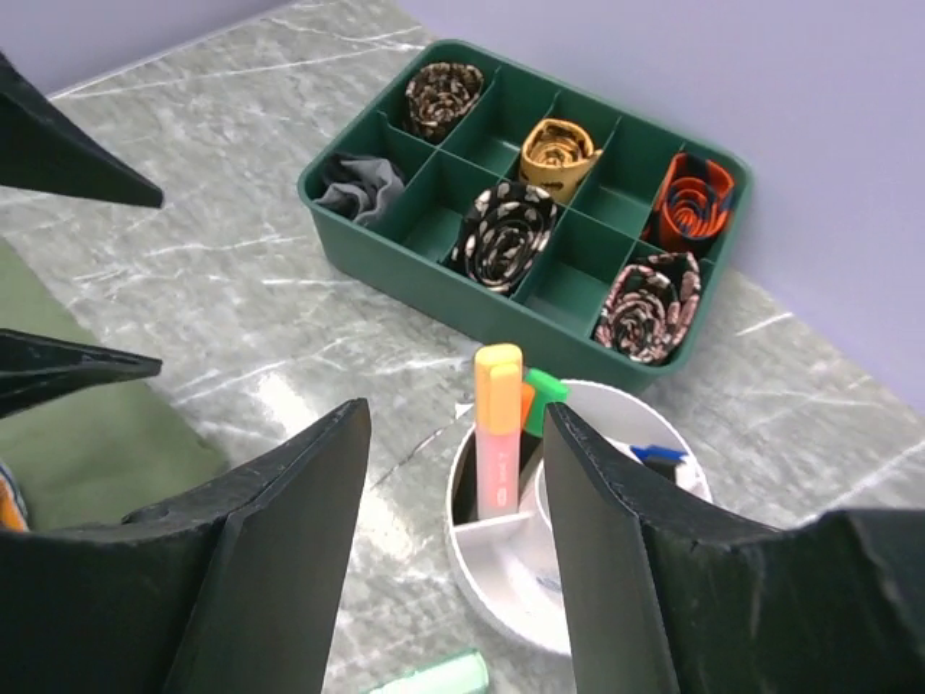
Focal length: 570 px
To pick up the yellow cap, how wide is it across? Approximately 2.2 cm
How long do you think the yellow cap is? Approximately 4.7 cm
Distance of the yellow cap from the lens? Approximately 27.5 cm
